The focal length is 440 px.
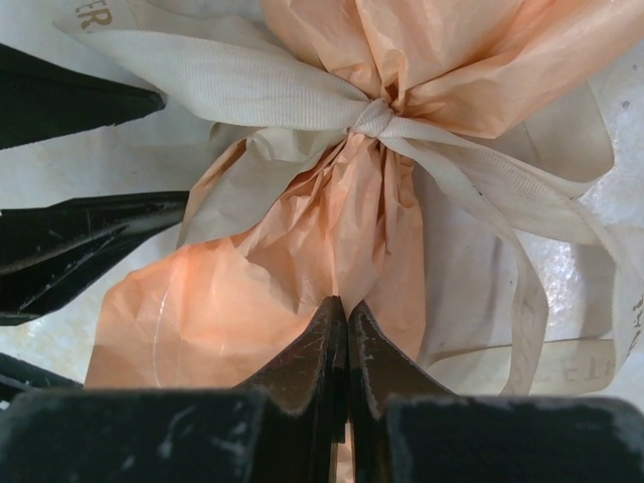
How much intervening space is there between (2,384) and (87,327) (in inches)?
4.26

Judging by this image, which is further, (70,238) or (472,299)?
(472,299)

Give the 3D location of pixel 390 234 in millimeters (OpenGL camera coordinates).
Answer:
(22, 2, -137)

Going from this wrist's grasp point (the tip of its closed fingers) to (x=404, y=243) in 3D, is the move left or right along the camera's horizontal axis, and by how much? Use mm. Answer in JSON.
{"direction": "right", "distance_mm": 20}

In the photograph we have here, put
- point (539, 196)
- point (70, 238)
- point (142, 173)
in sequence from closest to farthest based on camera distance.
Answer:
point (539, 196), point (70, 238), point (142, 173)

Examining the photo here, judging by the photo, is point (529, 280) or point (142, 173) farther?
point (142, 173)

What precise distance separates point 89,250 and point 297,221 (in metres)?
0.090

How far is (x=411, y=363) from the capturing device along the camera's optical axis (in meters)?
0.087

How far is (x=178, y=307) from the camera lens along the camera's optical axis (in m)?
0.177

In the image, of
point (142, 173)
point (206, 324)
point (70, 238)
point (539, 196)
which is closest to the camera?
point (539, 196)

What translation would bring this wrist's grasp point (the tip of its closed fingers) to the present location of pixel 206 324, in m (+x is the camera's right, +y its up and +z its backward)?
(-0.053, -0.011, -0.025)

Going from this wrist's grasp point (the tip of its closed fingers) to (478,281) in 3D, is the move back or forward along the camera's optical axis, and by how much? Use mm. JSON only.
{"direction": "forward", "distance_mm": 36}

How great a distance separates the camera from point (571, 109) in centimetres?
15.3

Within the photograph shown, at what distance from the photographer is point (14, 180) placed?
261mm

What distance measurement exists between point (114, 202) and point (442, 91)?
124 mm

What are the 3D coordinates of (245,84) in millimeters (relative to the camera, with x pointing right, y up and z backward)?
(-21, 43, -121)

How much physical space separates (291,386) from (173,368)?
0.124m

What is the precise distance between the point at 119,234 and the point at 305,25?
0.358 feet

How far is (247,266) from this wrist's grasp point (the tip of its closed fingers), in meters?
0.036

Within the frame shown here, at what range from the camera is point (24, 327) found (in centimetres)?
29.8

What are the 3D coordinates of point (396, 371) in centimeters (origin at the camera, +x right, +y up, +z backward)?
(1.4, -2.5, -8.2)

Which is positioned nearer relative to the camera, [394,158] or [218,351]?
[394,158]

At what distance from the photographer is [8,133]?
0.186 meters

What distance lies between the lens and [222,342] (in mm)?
173

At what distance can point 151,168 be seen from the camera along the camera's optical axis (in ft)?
0.744

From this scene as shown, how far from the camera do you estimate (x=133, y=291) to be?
0.591 ft

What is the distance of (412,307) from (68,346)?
0.235 metres
